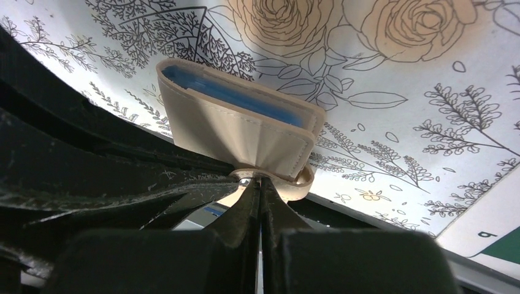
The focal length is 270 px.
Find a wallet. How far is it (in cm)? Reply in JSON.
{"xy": [243, 124], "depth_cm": 11.5}
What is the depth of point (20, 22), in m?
0.145
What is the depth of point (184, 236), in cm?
3.4
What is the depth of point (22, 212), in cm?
6.5
